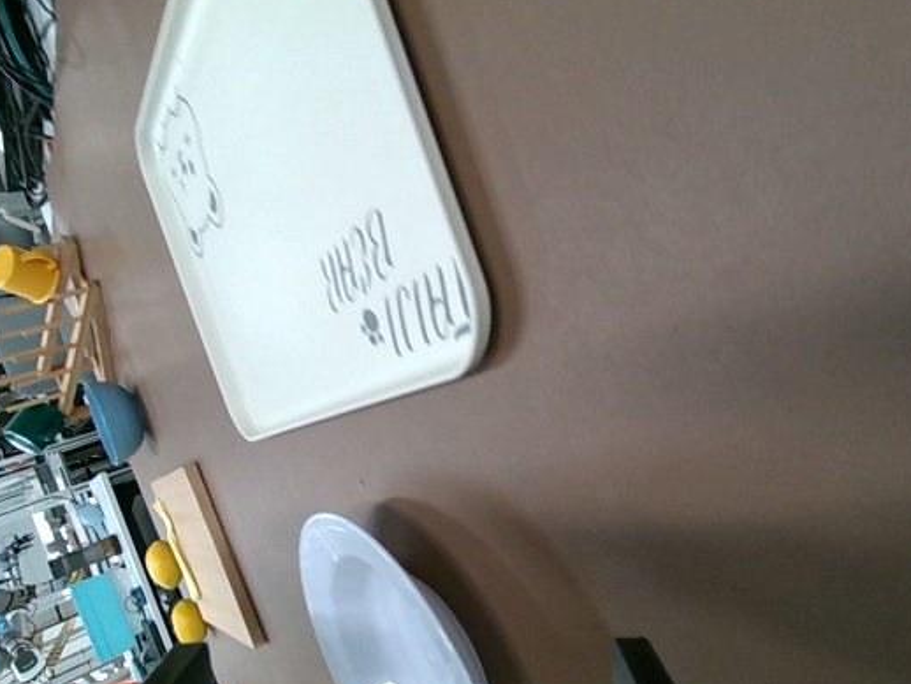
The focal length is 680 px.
My fingers reach the plate at pixel [394, 683] once I move 1.2 inches left, 6.6 inches down and 11.2 inches forward.
The three-part move needed to put the fingertips on the tray at pixel [305, 204] is 2.8 inches left, 5.6 inches up and 8.8 inches forward.
